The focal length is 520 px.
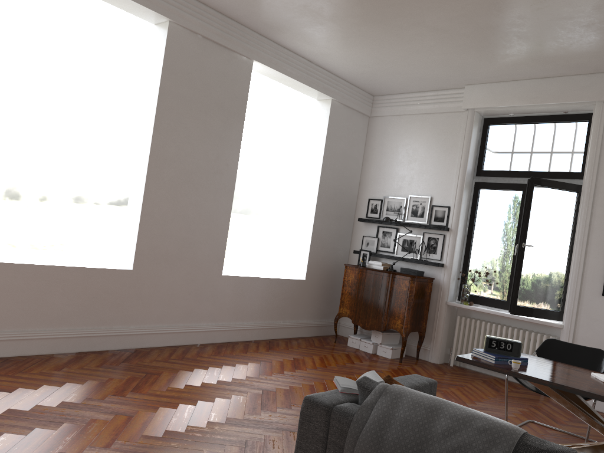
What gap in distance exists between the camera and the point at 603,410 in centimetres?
606

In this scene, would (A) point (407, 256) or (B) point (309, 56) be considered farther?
(A) point (407, 256)

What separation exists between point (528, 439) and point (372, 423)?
70 cm

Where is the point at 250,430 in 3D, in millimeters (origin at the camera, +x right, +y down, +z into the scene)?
(-390, 1453, 3950)

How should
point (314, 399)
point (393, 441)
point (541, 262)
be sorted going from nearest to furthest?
point (393, 441), point (314, 399), point (541, 262)

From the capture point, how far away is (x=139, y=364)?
5267mm

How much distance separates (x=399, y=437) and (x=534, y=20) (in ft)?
15.1

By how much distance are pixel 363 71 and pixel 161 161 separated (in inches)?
131

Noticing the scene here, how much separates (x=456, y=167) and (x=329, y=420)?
5.63 m

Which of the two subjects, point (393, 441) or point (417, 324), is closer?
point (393, 441)

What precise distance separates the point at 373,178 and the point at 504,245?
2.31m

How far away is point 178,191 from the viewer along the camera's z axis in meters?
6.08

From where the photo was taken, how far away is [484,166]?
7.59 meters

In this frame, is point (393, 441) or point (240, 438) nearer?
point (393, 441)

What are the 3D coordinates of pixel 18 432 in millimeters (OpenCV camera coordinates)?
(-1810, 1244, 3341)

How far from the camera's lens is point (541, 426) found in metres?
5.14

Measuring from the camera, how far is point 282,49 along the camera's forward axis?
6.98 metres

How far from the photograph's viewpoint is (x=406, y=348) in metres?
7.62

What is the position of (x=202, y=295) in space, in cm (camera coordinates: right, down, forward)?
(-124, 71, 651)

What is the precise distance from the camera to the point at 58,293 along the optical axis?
17.0 ft

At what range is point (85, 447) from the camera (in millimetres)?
3270

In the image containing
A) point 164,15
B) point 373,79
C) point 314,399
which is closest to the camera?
point 314,399

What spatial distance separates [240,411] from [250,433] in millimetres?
452
